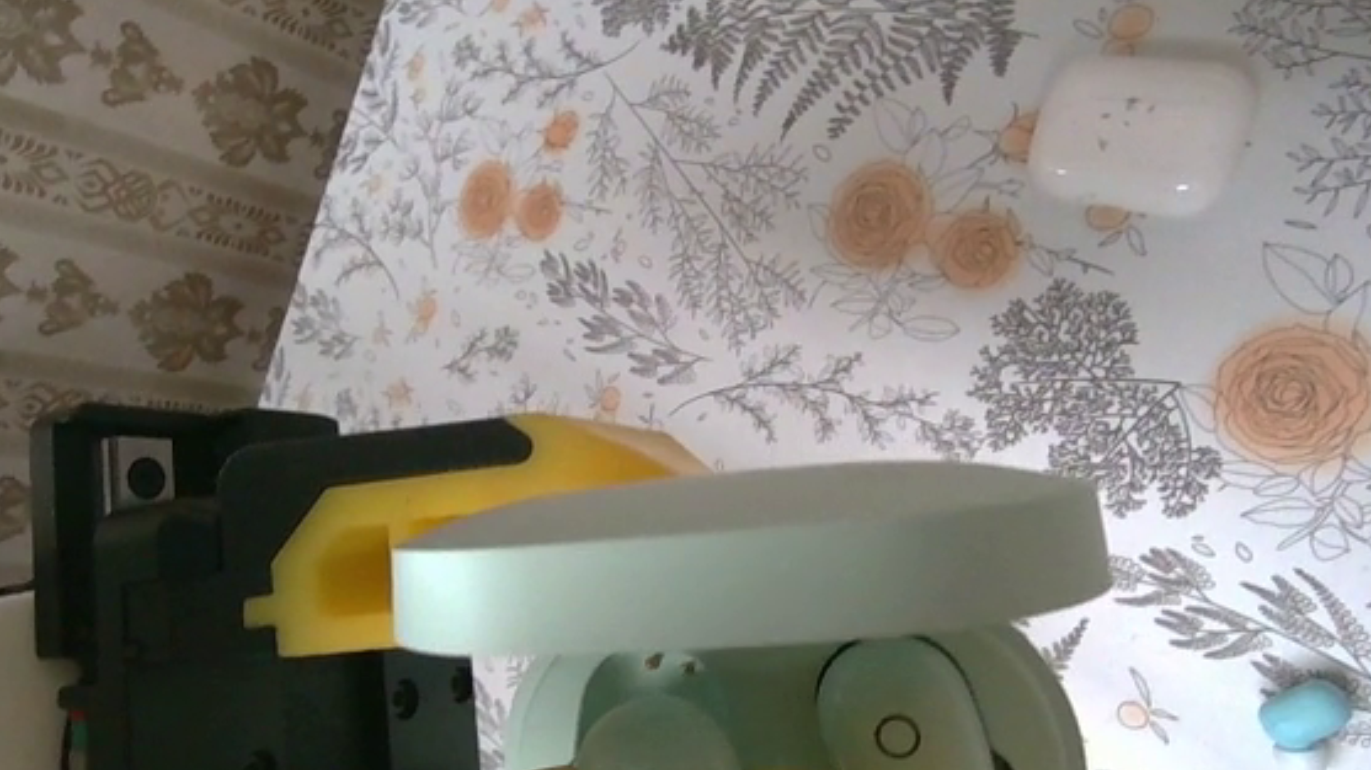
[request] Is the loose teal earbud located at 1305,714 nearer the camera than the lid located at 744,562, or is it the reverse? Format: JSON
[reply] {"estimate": "lid"}
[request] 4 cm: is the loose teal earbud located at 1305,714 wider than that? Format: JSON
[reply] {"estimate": false}
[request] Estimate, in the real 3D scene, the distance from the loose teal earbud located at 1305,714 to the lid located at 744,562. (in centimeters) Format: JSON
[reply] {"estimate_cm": 26.0}
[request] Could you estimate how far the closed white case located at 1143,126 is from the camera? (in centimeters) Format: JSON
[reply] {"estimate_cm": 28.0}
